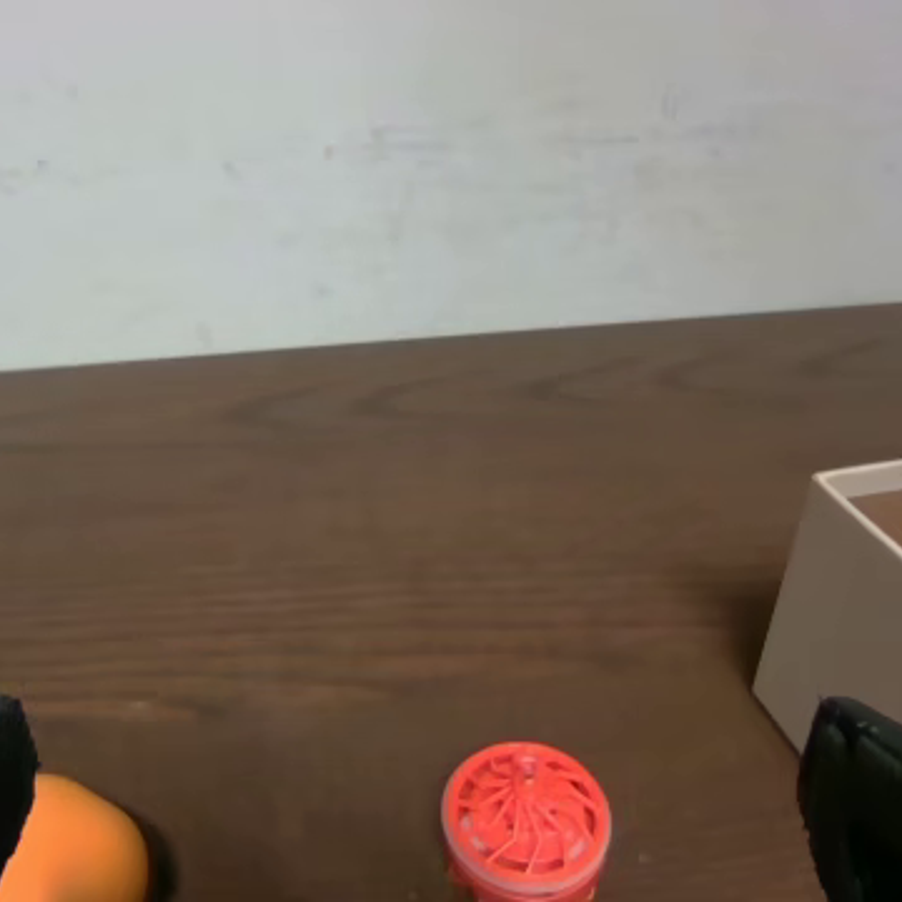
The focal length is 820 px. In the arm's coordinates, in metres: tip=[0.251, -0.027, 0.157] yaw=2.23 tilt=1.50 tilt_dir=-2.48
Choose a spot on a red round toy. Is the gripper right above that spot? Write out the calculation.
Red round toy: at (529, 820)
Spot straight below the gripper: below the image
Gap right in the image ≈ 0.036 m
Gap up in the image ≈ 0.091 m
Image right, in the arm's axes = (cos(yaw), sin(yaw)) = (cos(2.23), sin(2.23)) = (-0.612, 0.790)
Image up, in the arm's axes = (-sin(yaw), cos(yaw)) = (-0.790, -0.612)
Move = gap right * image right + gap up * image up = 0.036 * (-0.612, 0.790) + 0.091 * (-0.790, -0.612) = (-0.094, -0.027) m
Target = tip + move = (0.251, -0.027) + (-0.094, -0.027) = (0.157, -0.054) m
Length of the move = sqrt((-0.094)^2 + (-0.027)^2) = 0.098 m
Lined up (within 0.02 m)? 0.098 >= 0.02, so no
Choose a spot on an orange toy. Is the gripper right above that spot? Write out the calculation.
Orange toy: at (86, 848)
Spot straight below the gripper: below the image
Gap right in the image ≈ -0.086 m
Gap up in the image ≈ 0.068 m
Image right, in the arm's axes = (cos(yaw), sin(yaw)) = (cos(2.23), sin(2.23)) = (-0.612, 0.790)
Image up, in the arm's axes = (-sin(yaw), cos(yaw)) = (-0.790, -0.612)
Move = gap right * image right + gap up * image up = -0.086 * (-0.612, 0.790) + 0.068 * (-0.790, -0.612) = (-0.001, -0.110) m
Target = tip + move = (0.251, -0.027) + (-0.001, -0.110) = (0.250, -0.137) m
Length of the move = sqrt((-0.001)^2 + (-0.110)^2) = 0.110 m
Lined up (within 0.02 m)? 0.110 >= 0.02, so no
